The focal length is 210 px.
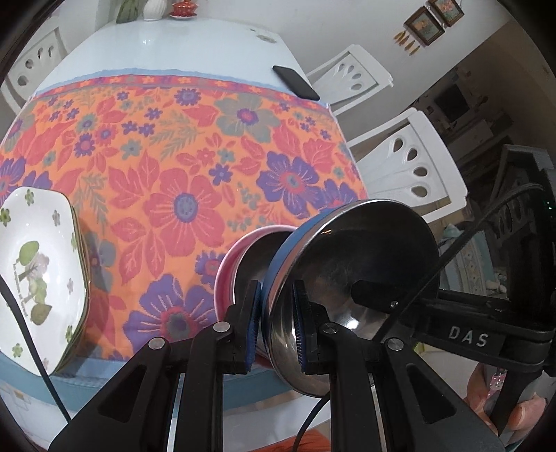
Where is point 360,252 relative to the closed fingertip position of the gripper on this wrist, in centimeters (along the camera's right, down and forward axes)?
(6.1, -2.0, 1.5)

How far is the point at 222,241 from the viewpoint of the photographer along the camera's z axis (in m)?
0.241

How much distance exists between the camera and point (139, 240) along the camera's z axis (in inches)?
7.79

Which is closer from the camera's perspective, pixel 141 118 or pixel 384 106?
pixel 141 118

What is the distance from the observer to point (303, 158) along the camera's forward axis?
0.351 m

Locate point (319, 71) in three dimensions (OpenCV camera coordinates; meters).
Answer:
(0.203, -0.749, 0.775)

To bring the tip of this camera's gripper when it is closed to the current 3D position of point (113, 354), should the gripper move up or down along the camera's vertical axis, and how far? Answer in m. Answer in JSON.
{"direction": "down", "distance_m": 0.087}

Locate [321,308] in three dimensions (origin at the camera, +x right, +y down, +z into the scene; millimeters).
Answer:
(21, 35, 93)

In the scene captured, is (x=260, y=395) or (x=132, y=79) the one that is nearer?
(x=260, y=395)

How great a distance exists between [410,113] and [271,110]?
1.633 feet

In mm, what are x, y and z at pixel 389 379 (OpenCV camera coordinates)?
(38, 49, 52)

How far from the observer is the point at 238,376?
193mm

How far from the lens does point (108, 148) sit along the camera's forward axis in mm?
208

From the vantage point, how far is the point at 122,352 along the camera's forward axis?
0.482ft

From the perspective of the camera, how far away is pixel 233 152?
0.962 feet

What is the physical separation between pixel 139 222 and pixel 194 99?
239mm

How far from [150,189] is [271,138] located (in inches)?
8.41

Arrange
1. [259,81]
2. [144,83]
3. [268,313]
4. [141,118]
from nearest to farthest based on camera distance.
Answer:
[268,313]
[141,118]
[144,83]
[259,81]

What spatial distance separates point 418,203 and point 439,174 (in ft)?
0.376

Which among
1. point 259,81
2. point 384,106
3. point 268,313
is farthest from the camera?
point 384,106

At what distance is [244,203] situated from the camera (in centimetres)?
27.1

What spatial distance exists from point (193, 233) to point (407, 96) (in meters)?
1.672

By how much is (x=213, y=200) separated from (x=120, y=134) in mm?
180

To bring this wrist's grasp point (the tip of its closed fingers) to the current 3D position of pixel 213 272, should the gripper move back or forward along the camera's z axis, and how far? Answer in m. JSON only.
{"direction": "forward", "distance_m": 0.094}

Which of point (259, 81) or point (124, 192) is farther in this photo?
point (259, 81)

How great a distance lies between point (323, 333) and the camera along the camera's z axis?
7.4 cm

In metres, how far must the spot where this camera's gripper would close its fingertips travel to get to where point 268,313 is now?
0.038
